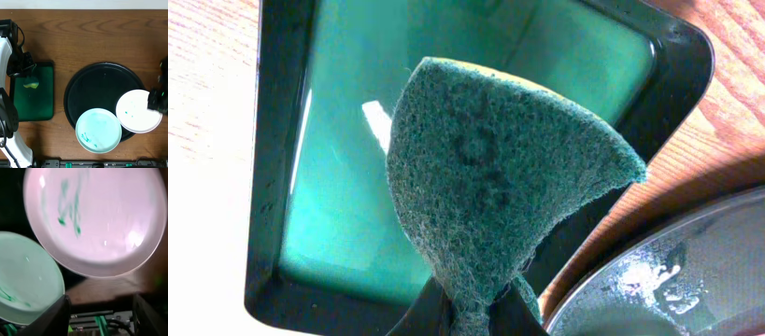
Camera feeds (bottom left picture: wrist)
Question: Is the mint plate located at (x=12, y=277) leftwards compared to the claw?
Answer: Yes.

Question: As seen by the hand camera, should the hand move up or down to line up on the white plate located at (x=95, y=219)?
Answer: Up.

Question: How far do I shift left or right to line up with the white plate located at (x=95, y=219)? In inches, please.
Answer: Left by 0.2 inches.

